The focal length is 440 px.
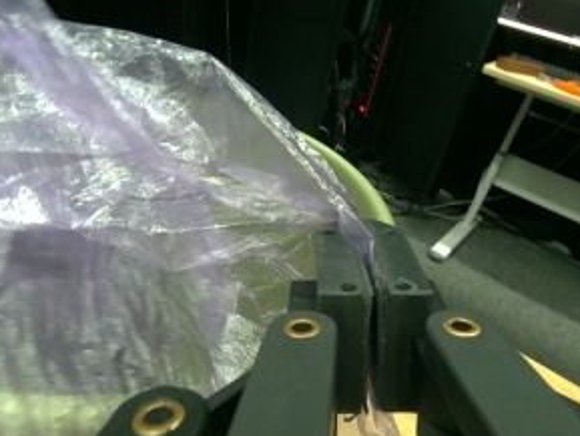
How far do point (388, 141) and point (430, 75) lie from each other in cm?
38.9

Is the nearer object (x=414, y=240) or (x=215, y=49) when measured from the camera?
(x=215, y=49)

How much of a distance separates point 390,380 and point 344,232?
42 mm

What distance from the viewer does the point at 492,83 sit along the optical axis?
163.5cm

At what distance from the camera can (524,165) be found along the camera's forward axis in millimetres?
1745

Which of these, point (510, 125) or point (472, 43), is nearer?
point (472, 43)

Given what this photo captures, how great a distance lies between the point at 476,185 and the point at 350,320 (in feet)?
6.791

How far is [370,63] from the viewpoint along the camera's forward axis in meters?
1.974

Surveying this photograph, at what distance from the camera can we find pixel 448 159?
1886mm

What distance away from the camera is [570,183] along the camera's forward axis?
1.678m

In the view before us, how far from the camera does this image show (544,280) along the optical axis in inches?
67.63

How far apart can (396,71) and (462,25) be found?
401mm

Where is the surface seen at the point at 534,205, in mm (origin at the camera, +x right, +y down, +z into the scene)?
(1122, -55, 1924)

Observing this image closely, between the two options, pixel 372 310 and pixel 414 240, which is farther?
pixel 414 240

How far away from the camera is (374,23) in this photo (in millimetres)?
1929

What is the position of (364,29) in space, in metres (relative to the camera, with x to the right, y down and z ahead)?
(0.334, -0.845, 1.937)

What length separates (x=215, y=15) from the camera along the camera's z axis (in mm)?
1462
